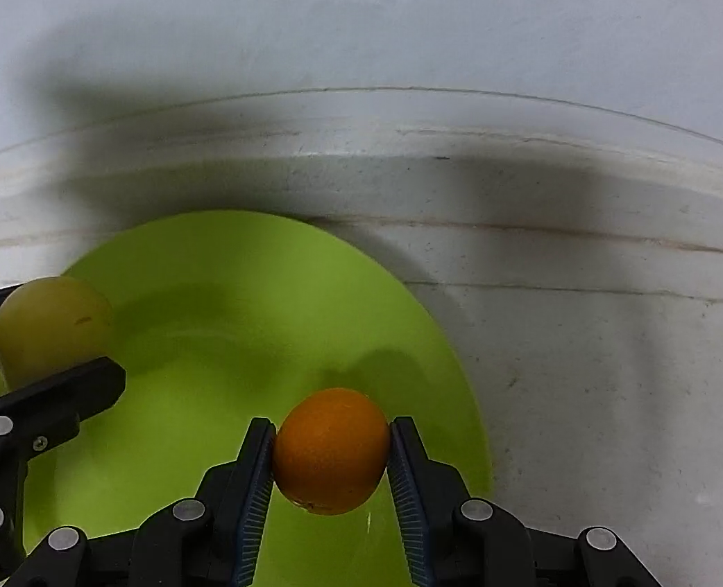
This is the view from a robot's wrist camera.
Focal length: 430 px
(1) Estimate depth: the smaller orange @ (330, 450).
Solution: 10 centimeters.
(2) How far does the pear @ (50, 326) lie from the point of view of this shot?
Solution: 11 centimeters.
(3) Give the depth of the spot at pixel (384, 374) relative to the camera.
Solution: 14 centimeters.
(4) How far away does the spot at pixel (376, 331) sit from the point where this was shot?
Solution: 15 centimeters.
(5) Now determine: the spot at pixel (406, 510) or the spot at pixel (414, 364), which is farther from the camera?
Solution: The spot at pixel (414, 364).
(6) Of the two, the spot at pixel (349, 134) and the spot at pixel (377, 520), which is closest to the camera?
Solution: The spot at pixel (377, 520).
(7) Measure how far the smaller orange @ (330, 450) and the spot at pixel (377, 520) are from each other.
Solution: 5 centimeters.
